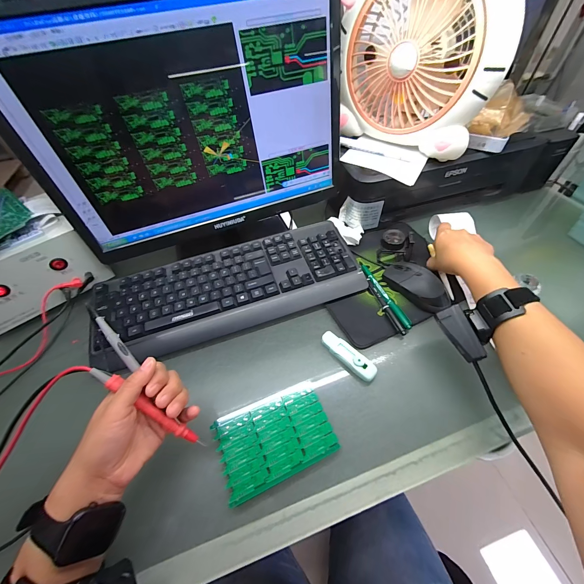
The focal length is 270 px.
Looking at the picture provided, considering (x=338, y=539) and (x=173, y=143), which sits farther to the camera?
(x=338, y=539)

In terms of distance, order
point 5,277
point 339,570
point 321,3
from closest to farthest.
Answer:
point 321,3
point 5,277
point 339,570

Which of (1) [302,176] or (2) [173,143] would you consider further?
(1) [302,176]

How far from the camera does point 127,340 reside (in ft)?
1.313

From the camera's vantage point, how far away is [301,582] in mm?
441

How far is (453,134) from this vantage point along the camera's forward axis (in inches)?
16.68

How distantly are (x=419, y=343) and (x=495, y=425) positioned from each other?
126 millimetres

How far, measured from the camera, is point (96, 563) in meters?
0.239

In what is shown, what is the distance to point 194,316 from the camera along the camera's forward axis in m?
0.412

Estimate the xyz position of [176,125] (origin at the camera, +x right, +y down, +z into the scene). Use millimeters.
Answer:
(-157, -226, 362)

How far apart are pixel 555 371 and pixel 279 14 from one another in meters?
0.502

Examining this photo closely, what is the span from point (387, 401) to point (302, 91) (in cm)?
45.4

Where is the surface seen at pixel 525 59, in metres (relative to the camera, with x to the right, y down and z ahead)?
(0.526, -0.524, 0.600)

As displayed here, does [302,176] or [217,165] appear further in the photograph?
[302,176]

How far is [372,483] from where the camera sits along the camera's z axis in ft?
0.984

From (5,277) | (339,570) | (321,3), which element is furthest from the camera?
(339,570)

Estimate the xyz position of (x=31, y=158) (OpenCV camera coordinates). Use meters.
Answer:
(-0.320, -0.165, 0.327)

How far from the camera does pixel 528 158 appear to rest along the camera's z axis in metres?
0.533

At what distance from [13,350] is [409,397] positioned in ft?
1.888

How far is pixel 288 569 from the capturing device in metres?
0.441

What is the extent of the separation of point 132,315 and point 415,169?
52.4cm

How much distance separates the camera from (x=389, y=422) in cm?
33.0

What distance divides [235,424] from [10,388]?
34.8cm
